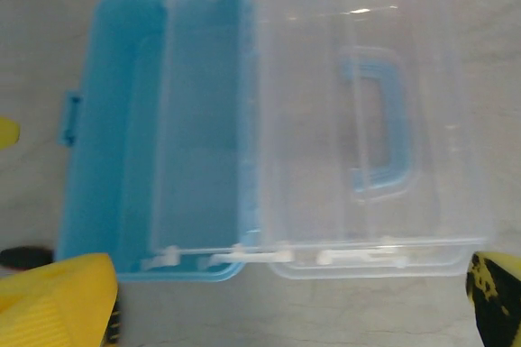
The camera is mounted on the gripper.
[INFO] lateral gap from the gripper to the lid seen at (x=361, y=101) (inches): right: 2.9
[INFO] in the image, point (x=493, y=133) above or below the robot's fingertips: above
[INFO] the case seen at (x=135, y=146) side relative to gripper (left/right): left
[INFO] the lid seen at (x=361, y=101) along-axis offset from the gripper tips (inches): 10.2
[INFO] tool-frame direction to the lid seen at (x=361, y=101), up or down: down
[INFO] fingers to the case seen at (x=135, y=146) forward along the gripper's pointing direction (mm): 256
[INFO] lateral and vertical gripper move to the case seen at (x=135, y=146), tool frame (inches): left: 6.2 / down: 3.8
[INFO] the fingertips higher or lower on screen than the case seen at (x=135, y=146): lower
